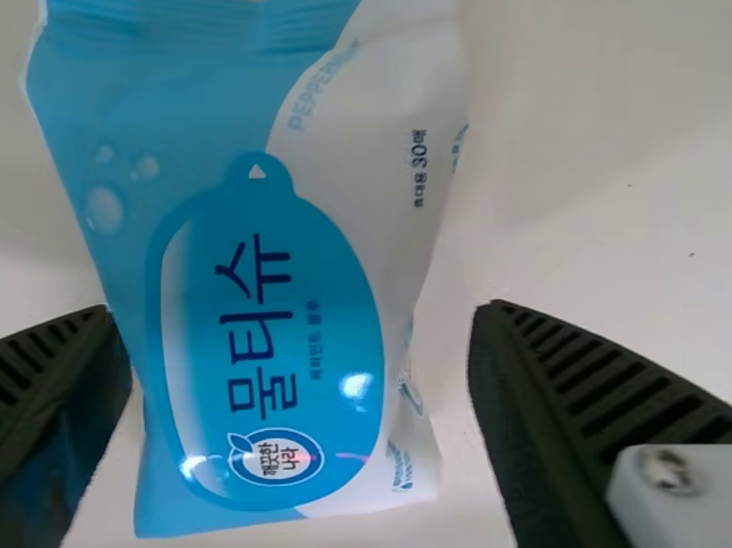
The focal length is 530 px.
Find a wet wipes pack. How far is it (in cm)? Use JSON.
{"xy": [256, 152], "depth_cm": 9.5}
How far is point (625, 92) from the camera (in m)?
0.145
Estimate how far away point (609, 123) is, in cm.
14.8
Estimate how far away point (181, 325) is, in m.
0.101
